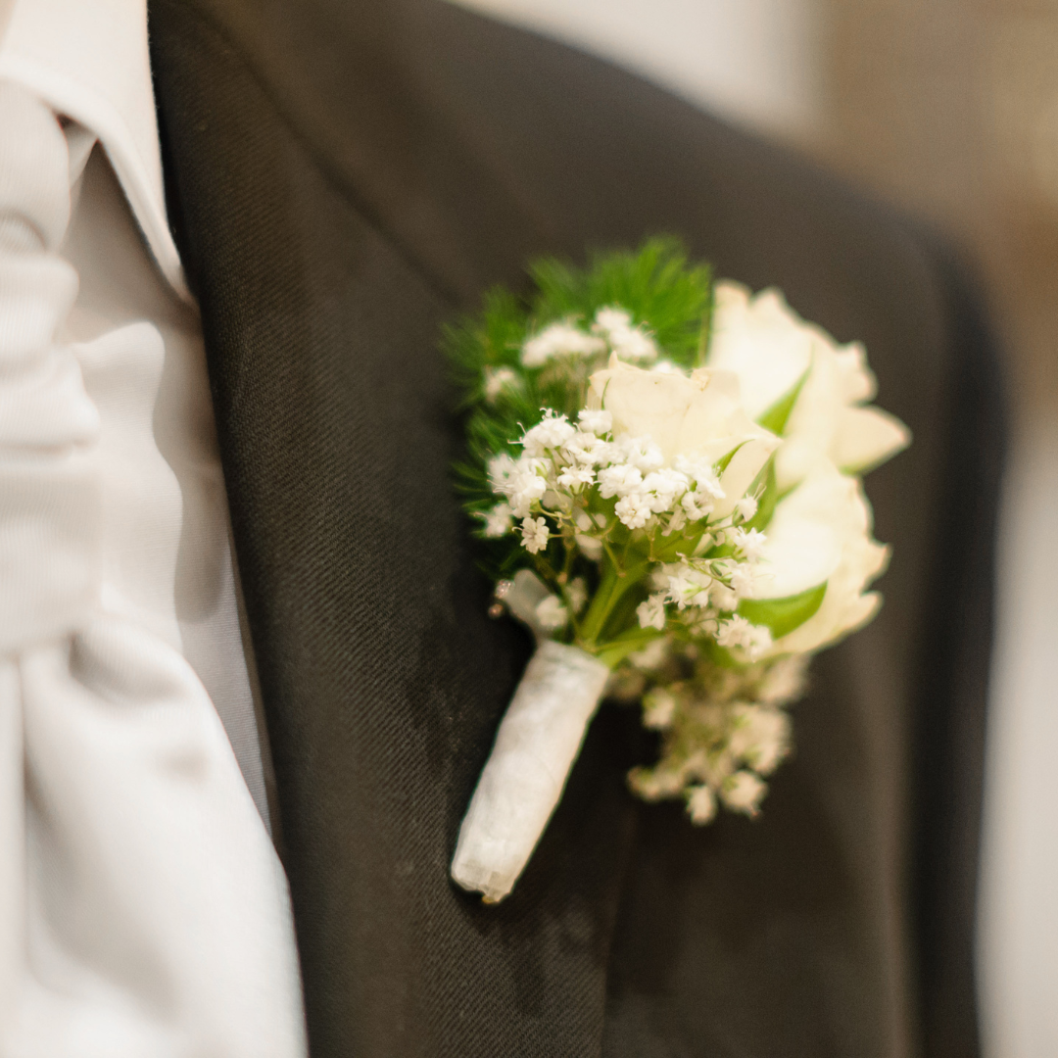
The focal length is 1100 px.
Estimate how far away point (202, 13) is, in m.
0.18
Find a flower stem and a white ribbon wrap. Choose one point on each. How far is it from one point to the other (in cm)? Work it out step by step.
Flower stem: pixel (607, 599), depth ≈ 17.3 cm
White ribbon wrap: pixel (528, 767), depth ≈ 17.1 cm
Gap across the image ≈ 2.9 cm
Depth gap = 17.3 - 17.1 = 0.2 cm
Total distance = √(gap across the image² + depth gap²) = √(2.9² + 0.2²) = 2.9 cm
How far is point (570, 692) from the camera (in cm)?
17.5
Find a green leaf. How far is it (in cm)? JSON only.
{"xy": [783, 610], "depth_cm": 17.1}
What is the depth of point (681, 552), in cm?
16.4
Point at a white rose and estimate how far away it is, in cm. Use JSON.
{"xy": [821, 396], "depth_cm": 18.7}
